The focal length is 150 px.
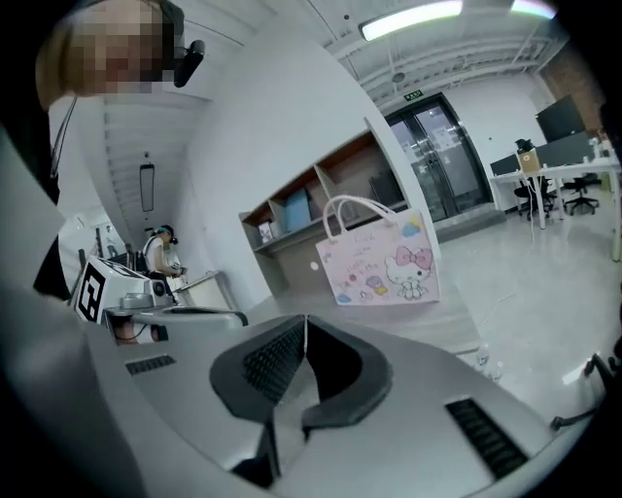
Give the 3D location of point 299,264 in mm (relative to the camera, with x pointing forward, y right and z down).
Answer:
(914, -69, 121)

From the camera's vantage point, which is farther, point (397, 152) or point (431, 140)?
point (431, 140)

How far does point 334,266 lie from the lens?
505mm

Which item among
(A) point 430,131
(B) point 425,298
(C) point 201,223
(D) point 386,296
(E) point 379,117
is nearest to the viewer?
(B) point 425,298

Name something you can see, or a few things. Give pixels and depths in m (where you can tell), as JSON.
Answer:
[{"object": "bag", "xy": [379, 255], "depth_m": 0.398}, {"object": "person", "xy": [159, 250]}]

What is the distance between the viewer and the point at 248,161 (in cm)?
92.5

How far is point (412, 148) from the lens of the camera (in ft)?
7.612

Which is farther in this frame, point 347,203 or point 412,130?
point 412,130

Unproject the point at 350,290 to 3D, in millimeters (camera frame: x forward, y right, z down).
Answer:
(493, 139, 160)

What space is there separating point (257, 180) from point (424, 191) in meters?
3.189

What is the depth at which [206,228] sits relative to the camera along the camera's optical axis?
1506 mm

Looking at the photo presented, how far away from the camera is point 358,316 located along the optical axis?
0.437m

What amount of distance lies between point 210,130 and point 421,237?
191.4cm

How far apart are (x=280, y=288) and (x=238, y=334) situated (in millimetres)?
972

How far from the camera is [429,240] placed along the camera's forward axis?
0.303 metres

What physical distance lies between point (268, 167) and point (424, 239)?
90.0cm

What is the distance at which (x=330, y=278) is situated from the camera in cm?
53.1

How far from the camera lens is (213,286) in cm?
125.0
